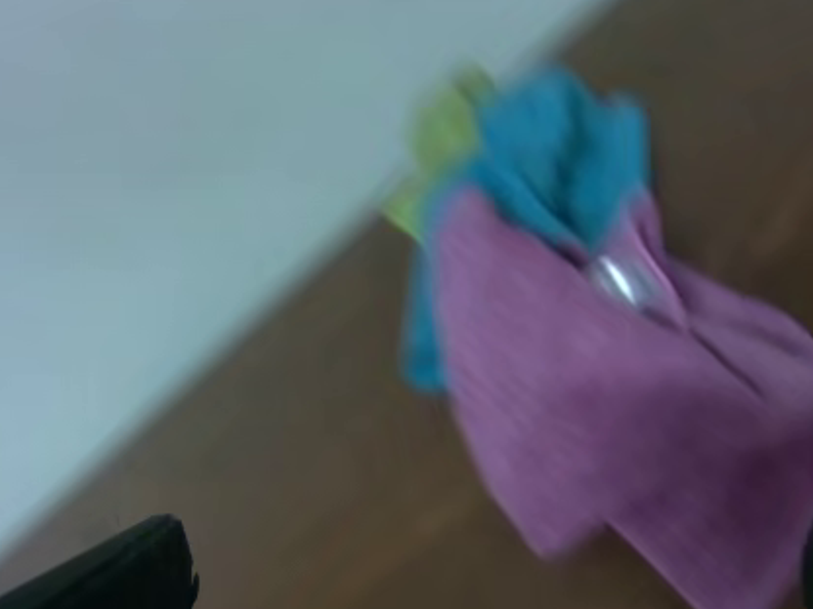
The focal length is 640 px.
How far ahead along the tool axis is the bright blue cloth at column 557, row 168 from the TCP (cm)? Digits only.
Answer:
29
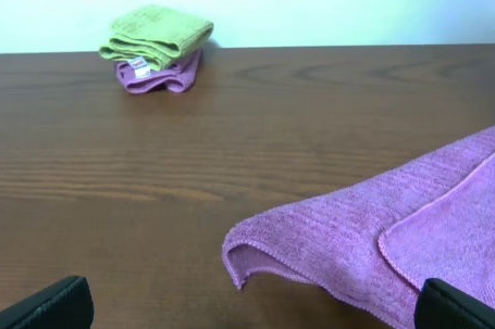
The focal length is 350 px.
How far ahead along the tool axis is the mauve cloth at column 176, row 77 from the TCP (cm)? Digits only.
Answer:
40
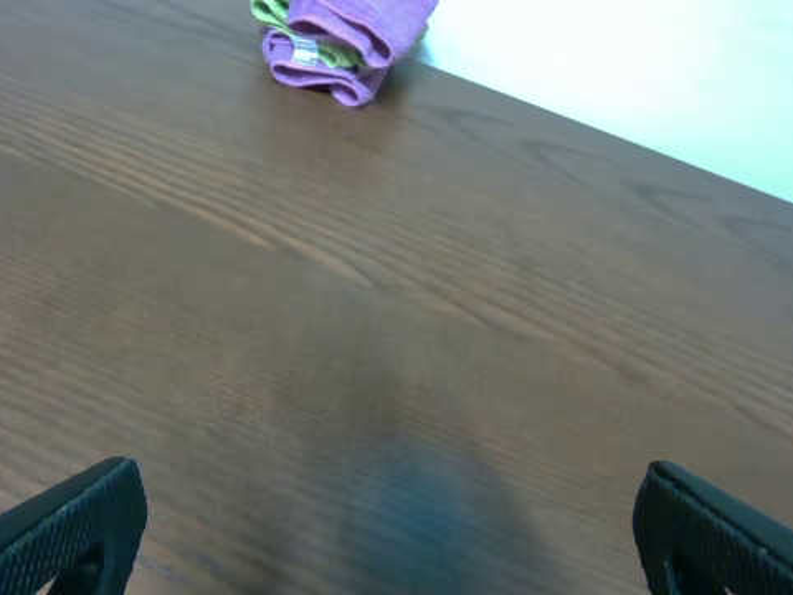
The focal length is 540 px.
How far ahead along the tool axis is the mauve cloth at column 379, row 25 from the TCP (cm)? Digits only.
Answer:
39
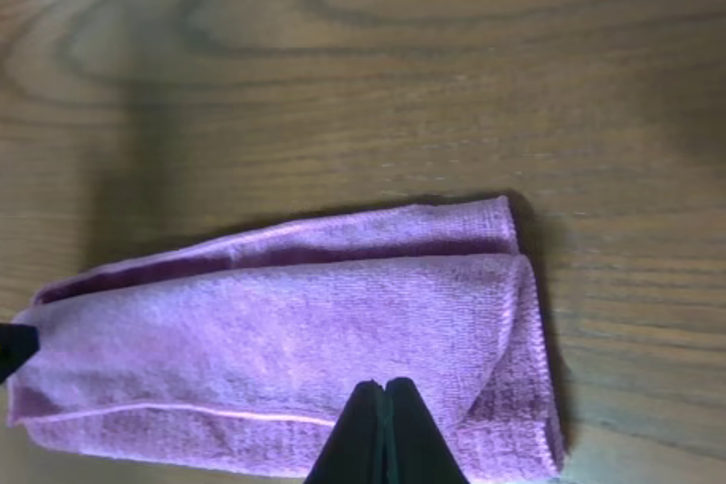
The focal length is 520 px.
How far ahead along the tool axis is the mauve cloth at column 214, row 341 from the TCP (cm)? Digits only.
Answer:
13
